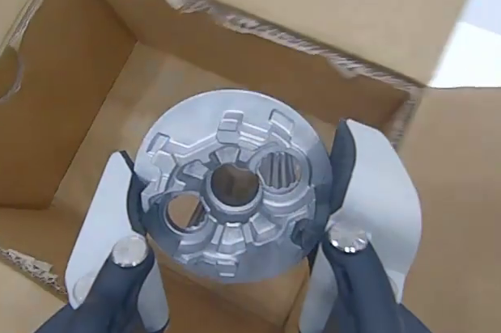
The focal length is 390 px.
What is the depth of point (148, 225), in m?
0.109
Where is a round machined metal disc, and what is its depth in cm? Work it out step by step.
Pixel: (234, 172)
Opposite edges: (217, 91), (253, 280)
Span in pixels = sqrt((253 - 217)^2 + (280 - 91)^2) = 192 px
Actual span: about 5.5 cm
Distance from the camera = focal length * actual span / span in pixels = 390 * 5.5 / 192 = 11.2 cm
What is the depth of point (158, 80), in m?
0.442
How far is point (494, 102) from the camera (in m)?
0.214
